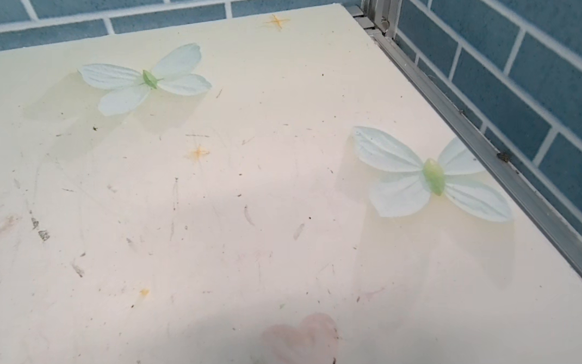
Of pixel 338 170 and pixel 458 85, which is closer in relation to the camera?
pixel 338 170

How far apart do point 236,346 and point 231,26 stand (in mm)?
315

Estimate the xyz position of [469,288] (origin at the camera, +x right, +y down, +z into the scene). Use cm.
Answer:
(9.5, 5.3, 18.9)

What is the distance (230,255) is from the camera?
0.204 meters

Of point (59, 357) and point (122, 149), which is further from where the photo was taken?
point (122, 149)

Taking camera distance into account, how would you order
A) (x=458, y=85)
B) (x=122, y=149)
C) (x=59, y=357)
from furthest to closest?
1. (x=458, y=85)
2. (x=122, y=149)
3. (x=59, y=357)

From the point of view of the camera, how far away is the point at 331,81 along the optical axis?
325mm

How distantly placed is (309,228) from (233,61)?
7.57 inches

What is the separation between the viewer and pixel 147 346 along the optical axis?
0.170 metres

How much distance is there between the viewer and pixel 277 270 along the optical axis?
197mm

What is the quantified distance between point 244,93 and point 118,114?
0.326 feet

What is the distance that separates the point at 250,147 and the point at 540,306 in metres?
0.197

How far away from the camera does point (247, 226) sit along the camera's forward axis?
218mm

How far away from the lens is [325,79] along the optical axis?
326mm

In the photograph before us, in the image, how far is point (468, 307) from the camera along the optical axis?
0.182 m

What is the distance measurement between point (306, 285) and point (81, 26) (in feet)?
1.188

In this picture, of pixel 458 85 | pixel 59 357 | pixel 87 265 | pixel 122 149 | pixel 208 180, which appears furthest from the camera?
pixel 458 85

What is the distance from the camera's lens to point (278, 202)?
23.1cm

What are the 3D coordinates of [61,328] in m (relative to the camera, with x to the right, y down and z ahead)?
(-0.112, 0.068, 0.177)

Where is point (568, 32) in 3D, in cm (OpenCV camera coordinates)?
(19.2, -9.6, 26.0)

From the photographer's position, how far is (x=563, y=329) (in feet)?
0.569

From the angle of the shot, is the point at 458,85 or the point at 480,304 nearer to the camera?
the point at 480,304

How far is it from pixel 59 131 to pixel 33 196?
0.062 m
